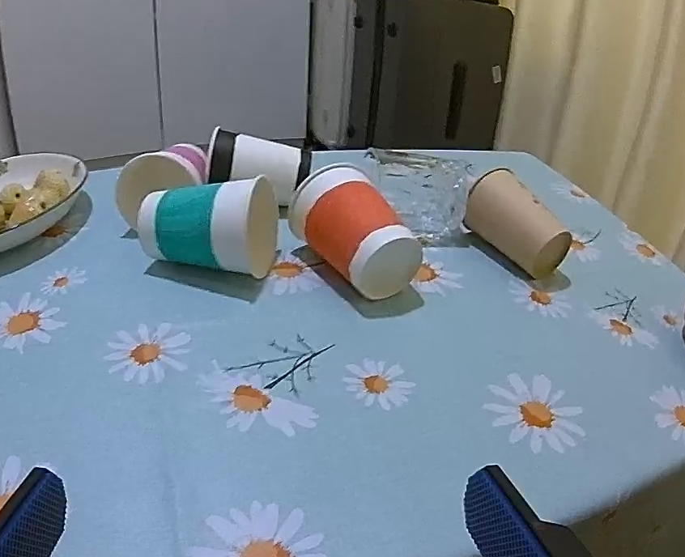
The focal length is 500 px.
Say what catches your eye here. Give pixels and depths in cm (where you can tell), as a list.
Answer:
- orange cup (359, 239): 33.9 cm
- black-banded white cup (258, 166)
- beige cup (517, 231): 40.4 cm
- pink cup (157, 174): 38.4 cm
- daisy tablecloth (185, 441): 24.2 cm
- teal cup (210, 227): 33.4 cm

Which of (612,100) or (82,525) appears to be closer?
(82,525)

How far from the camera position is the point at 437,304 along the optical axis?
1.212 ft

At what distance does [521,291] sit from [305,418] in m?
0.224

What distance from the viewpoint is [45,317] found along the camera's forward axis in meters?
0.310

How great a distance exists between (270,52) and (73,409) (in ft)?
5.029

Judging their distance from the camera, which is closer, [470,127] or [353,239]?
[353,239]

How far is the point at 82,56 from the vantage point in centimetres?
130.7

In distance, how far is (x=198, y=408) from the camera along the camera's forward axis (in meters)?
0.262

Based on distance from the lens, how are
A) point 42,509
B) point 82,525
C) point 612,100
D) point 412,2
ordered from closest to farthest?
1. point 42,509
2. point 82,525
3. point 612,100
4. point 412,2

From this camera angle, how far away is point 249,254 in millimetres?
339

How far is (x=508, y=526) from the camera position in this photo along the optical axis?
0.090 m

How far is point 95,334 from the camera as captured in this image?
0.301 m

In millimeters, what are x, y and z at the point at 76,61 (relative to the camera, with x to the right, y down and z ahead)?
(-799, -711, 1311)

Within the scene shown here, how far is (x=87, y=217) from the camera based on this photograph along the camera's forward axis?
43.3cm

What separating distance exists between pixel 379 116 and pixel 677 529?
48.09 inches

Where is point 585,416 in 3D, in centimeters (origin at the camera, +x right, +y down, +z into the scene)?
(16.0, 8.3, 28.8)

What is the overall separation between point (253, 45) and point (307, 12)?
0.215 meters
